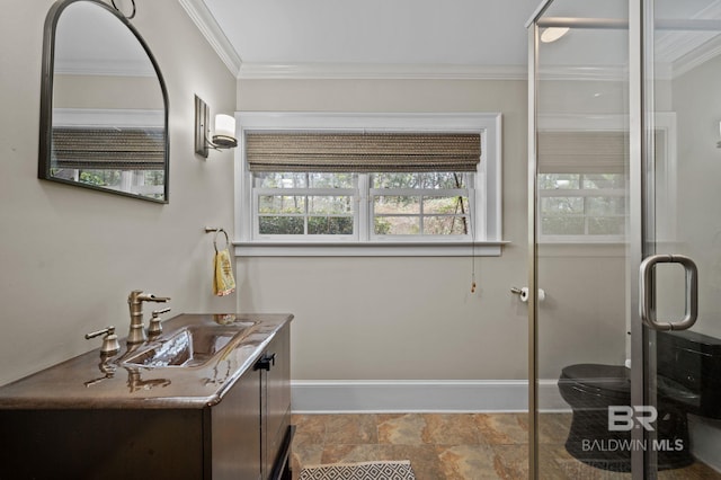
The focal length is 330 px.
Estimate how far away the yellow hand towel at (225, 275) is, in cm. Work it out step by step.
Edges: (220, 250), (225, 295)
True span ~ 25.5 cm
Span in the image = sqrt((225 - 220)**2 + (295 - 250)**2) = 45 px
Distance from the camera = focal length * true span / span in the image = 330 * 25.5 / 45 = 187.0 cm
